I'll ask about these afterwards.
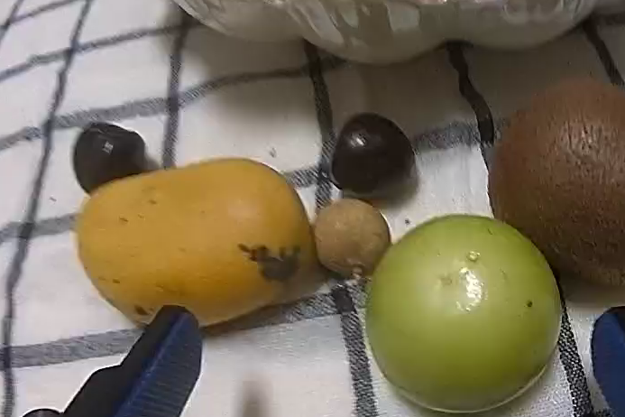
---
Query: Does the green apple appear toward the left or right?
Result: right
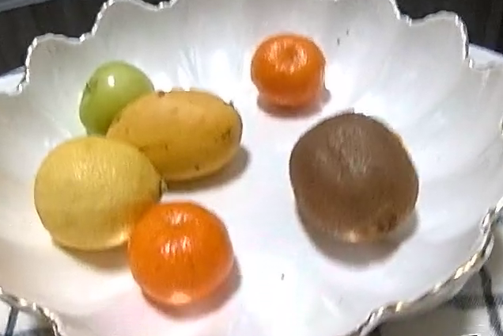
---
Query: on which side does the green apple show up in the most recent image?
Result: left
